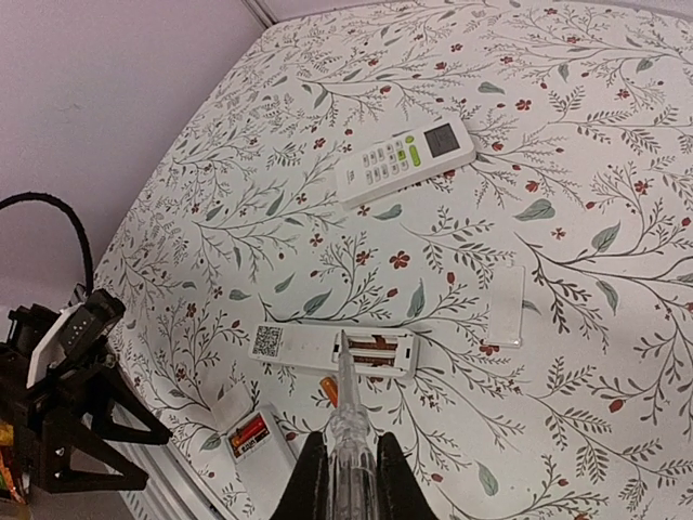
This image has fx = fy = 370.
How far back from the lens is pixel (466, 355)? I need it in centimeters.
The camera is 25.0 centimeters from pixel (466, 355).
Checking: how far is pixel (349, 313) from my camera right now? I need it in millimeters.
Looks like 309 millimeters.
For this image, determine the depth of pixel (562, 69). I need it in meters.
0.311 meters.
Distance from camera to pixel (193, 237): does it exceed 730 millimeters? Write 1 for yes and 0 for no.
0
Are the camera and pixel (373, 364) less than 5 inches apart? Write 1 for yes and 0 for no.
0
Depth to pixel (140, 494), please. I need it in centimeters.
32.3 centimeters, roughly.
